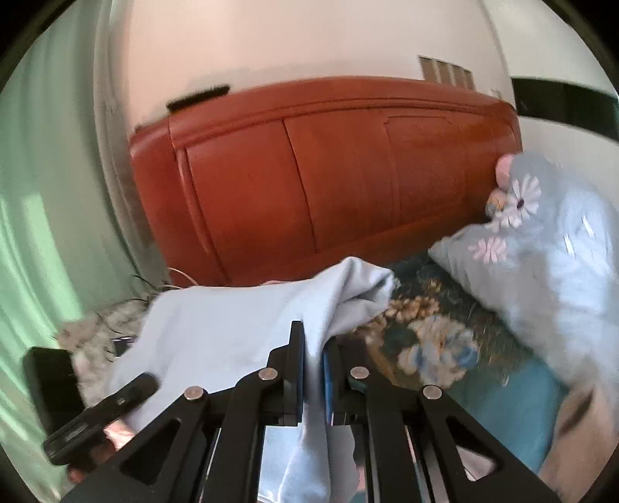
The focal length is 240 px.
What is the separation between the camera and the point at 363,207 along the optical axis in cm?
64.9

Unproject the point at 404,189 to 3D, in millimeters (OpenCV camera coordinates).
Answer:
(294, -240, 666)

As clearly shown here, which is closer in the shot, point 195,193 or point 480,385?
point 480,385

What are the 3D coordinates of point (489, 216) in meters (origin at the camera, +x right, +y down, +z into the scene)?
(0.778, -0.217, 0.786)

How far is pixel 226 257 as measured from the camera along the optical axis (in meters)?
0.589

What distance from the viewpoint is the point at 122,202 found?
549 mm

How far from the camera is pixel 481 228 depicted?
0.644m

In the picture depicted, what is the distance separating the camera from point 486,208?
31.52 inches

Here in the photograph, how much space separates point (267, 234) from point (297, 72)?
553 millimetres

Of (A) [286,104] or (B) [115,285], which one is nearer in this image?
(A) [286,104]

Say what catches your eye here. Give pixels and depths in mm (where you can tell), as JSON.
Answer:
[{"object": "red-brown wooden headboard", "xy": [329, 185], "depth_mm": 594}, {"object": "flowered dark bedspread", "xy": [425, 329], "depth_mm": 515}, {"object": "pale blue flowered pillow", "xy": [542, 240]}]

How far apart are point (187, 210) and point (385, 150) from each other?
0.564 metres

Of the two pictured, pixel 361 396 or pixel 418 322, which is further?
pixel 418 322

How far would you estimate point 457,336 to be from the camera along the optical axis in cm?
46.8

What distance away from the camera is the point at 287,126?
1.718 ft

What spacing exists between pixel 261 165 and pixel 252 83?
1.082ft

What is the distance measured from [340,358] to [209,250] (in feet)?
1.810

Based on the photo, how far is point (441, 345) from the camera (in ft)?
1.523
